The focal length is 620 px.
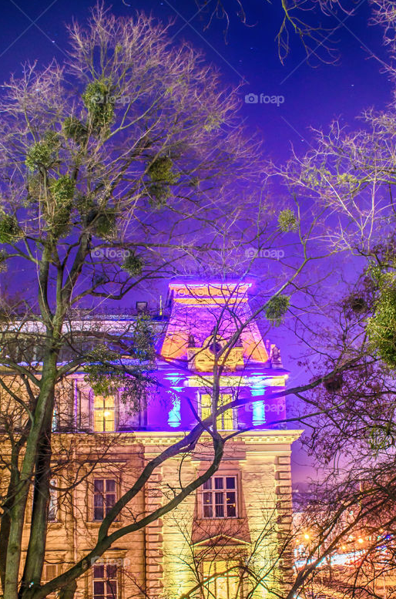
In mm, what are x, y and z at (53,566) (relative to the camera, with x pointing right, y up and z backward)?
(-6160, -11328, -25417)

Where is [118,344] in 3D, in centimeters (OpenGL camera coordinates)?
(-153, -87, -1186)

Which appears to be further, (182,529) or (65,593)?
(182,529)

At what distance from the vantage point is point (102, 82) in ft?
37.1

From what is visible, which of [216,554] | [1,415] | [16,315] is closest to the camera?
[16,315]

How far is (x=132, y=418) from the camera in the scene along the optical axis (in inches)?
1029

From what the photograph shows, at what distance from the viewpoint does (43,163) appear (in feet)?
35.3

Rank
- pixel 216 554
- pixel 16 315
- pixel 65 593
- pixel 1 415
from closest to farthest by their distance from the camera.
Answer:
1. pixel 65 593
2. pixel 16 315
3. pixel 1 415
4. pixel 216 554

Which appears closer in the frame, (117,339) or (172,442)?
(117,339)

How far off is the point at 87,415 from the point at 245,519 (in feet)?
25.8

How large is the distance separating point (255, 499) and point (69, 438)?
8.08m

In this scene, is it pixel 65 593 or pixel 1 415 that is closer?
pixel 65 593

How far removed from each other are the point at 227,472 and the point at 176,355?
222 inches

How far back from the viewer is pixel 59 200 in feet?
33.4

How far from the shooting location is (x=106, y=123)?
11332 mm

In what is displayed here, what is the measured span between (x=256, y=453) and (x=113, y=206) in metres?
17.0

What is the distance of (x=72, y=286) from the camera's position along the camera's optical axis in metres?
12.0

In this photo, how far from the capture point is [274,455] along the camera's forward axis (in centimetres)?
2570

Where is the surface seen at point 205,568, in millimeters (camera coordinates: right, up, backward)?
(292, -11002, -24393)

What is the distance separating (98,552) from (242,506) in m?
16.2

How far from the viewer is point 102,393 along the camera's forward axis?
12342mm

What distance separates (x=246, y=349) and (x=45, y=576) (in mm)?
12886

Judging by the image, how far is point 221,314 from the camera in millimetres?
11713
